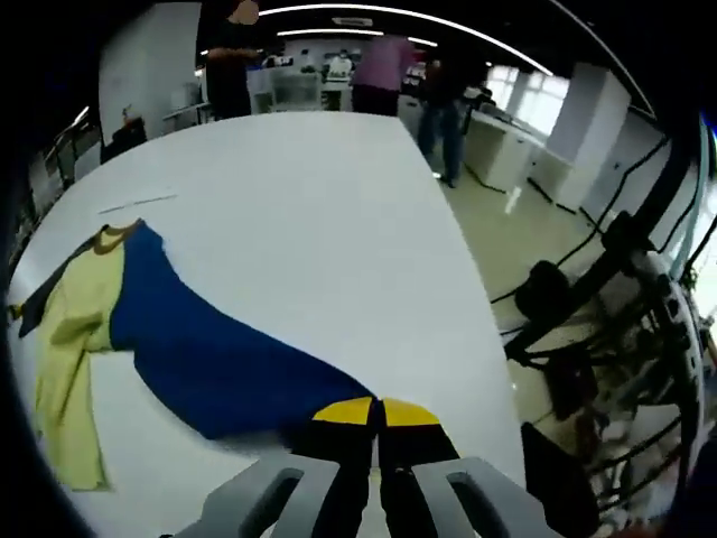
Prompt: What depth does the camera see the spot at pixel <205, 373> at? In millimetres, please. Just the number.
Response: 134

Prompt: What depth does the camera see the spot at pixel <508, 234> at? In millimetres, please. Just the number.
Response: 1774

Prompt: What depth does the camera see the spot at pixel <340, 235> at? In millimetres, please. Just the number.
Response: 251

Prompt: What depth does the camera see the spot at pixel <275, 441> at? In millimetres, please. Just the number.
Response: 123

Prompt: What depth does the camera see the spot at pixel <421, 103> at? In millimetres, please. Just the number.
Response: 1550

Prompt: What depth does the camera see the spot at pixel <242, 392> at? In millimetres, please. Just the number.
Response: 132

